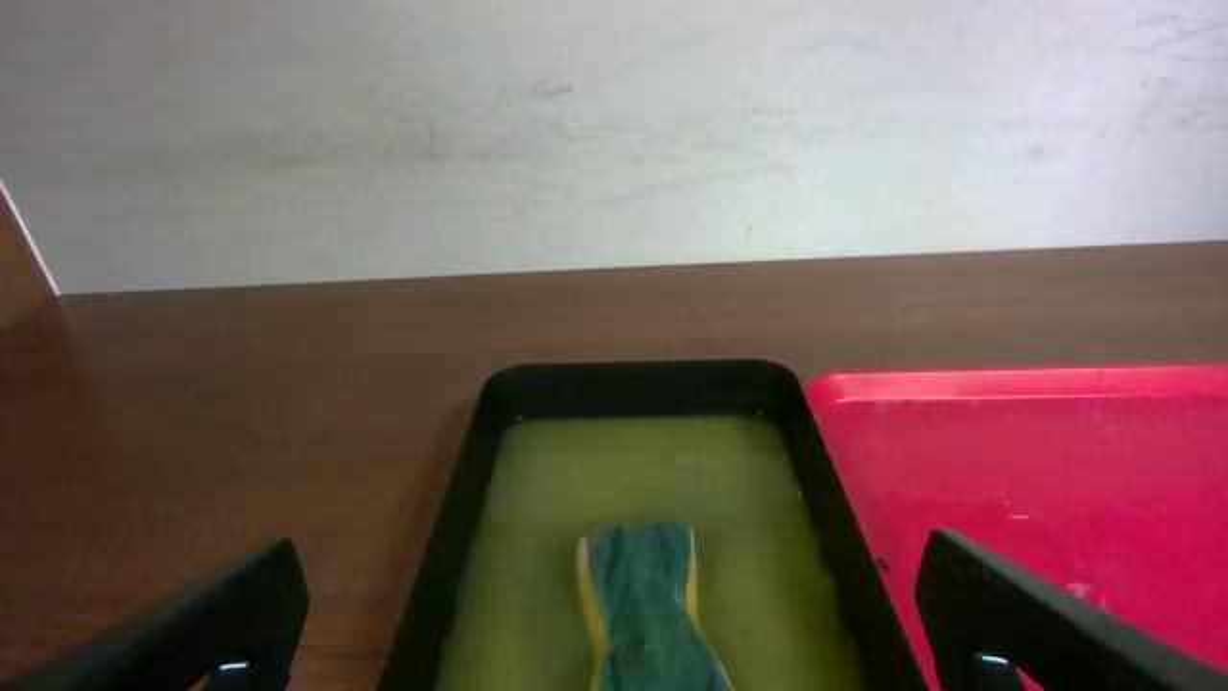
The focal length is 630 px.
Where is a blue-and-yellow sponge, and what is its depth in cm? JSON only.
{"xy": [637, 567], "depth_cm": 26.8}
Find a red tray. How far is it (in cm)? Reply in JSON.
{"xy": [1063, 461], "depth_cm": 35.2}
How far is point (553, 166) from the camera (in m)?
0.591
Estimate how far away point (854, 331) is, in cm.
48.8
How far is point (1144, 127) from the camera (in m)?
0.582
